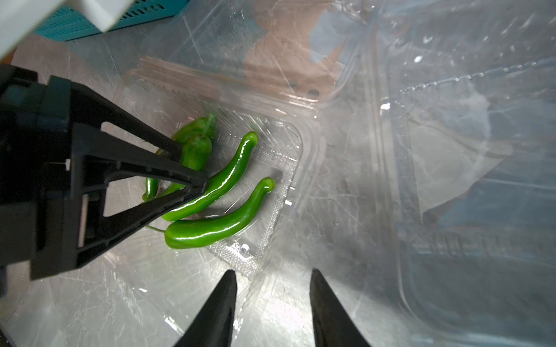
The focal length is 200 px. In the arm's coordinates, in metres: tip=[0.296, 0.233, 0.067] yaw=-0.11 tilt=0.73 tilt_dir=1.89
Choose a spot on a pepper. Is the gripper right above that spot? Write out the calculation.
Pepper: pixel (186, 234)
Where the gripper would land: (299, 255)
Gap right in the image ~ -0.089 m
Gap up in the image ~ 0.013 m
Image right, in the arm's axes = (cos(yaw), sin(yaw)) = (cos(-0.11), sin(-0.11)) = (0.994, -0.110)
Image up, in the arm's axes = (-sin(yaw), cos(yaw)) = (0.110, 0.994)
Move = gap right * image right + gap up * image up = -0.089 * (0.994, -0.110) + 0.013 * (0.110, 0.994) = (-0.087, 0.023) m
New position = tip + move = (0.296, 0.233) + (-0.087, 0.023) = (0.209, 0.256) m
Length of the move = sqrt((-0.087)**2 + 0.023**2) = 0.090 m
Lined up (within 0.02 m)? 0.090 >= 0.02, so no
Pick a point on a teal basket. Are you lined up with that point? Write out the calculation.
Teal basket: pixel (66, 25)
Where the gripper would land: (299, 255)
Gap right in the image ~ -0.313 m
Gap up in the image ~ 0.262 m
Image right, in the arm's axes = (cos(yaw), sin(yaw)) = (cos(-0.11), sin(-0.11)) = (0.994, -0.110)
Image up, in the arm's axes = (-sin(yaw), cos(yaw)) = (0.110, 0.994)
Move = gap right * image right + gap up * image up = -0.313 * (0.994, -0.110) + 0.262 * (0.110, 0.994) = (-0.282, 0.295) m
New position = tip + move = (0.296, 0.233) + (-0.282, 0.295) = (0.014, 0.528) m
Length of the move = sqrt((-0.282)**2 + 0.295**2) = 0.408 m
Lined up (within 0.02 m)? 0.408 >= 0.02, so no
